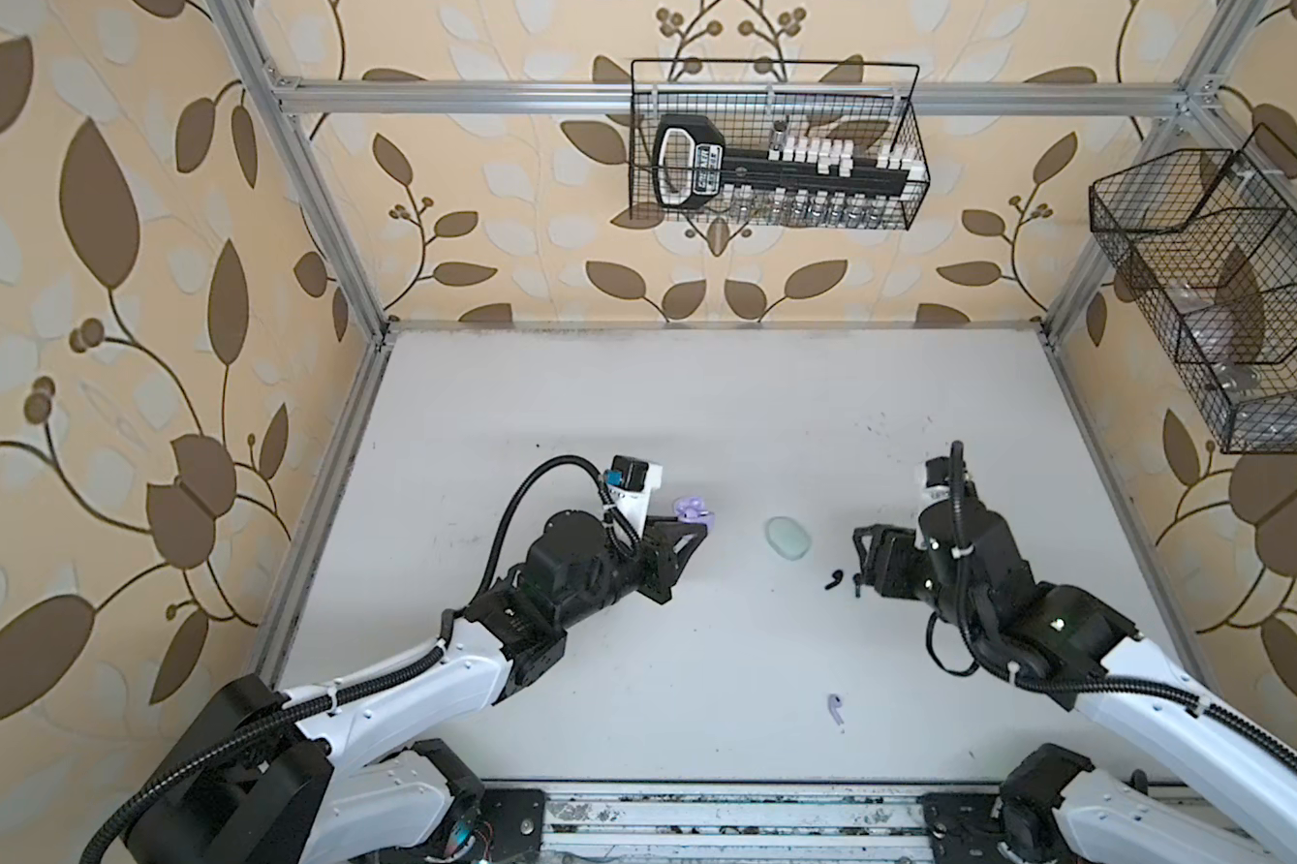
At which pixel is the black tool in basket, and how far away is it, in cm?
(694, 163), 84.7 cm
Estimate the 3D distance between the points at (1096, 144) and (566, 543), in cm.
91.9
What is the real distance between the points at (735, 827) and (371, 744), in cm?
45.1
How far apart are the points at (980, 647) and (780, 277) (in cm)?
73.5
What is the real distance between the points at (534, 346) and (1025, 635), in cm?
87.9
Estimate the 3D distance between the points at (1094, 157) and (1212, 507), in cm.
50.0
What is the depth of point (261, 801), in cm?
41.6
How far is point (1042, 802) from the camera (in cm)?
63.6
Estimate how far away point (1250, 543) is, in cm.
85.3
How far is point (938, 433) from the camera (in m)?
1.096
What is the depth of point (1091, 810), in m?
0.610
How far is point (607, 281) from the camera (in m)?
1.198
